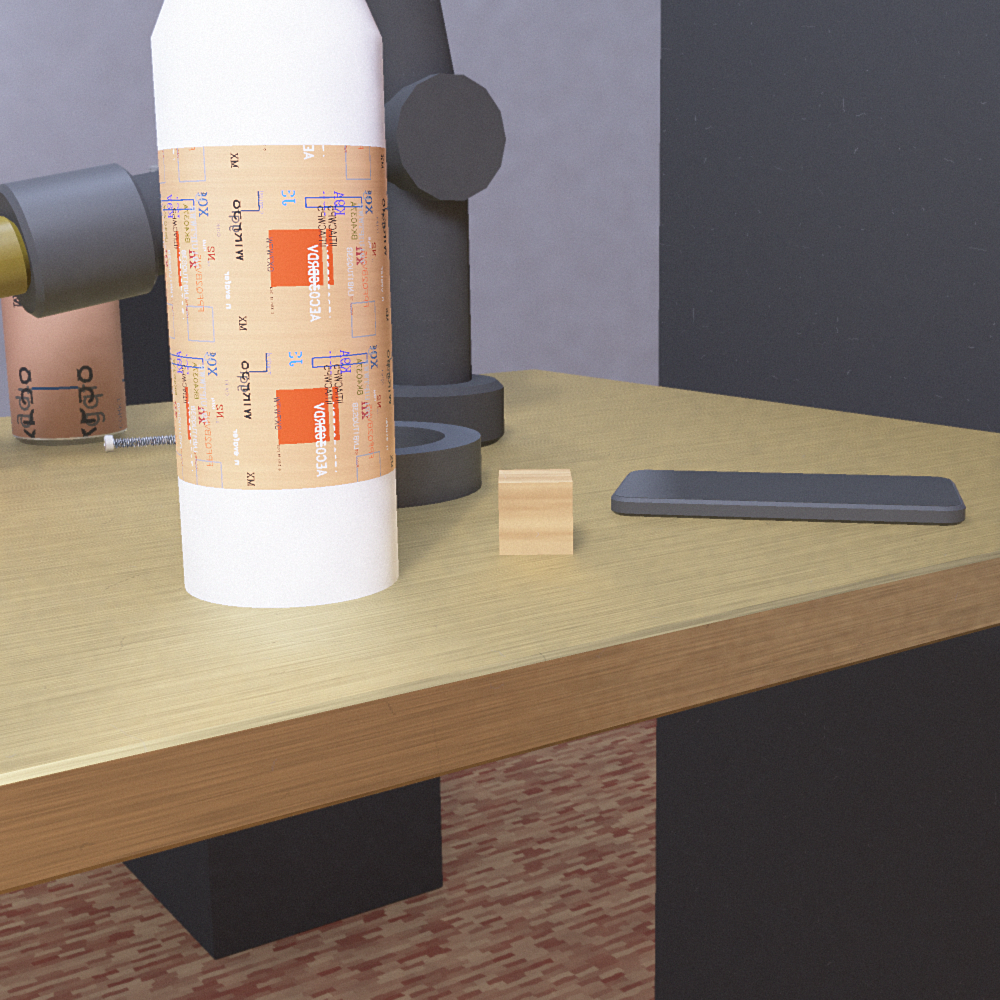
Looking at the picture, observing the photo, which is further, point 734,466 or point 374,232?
point 734,466

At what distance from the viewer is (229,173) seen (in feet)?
1.469

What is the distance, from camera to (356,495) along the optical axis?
0.479m

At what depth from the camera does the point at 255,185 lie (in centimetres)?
44.7

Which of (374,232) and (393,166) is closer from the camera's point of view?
(374,232)

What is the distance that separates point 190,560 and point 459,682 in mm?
131

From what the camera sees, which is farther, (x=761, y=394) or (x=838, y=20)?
(x=761, y=394)

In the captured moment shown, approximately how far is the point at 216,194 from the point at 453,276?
0.338 m

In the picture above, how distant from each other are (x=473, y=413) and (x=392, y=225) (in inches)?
4.38

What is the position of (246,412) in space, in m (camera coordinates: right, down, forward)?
(-0.082, -0.028, 0.462)

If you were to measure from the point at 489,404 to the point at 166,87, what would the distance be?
0.358 m

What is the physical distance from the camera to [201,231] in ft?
1.494

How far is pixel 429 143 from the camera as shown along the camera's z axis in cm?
74.9

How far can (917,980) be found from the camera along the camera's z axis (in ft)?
3.643

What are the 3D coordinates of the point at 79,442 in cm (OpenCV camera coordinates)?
(-24.4, -3.3, 82.5)

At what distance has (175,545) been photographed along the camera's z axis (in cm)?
56.8

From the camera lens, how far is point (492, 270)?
3989 mm
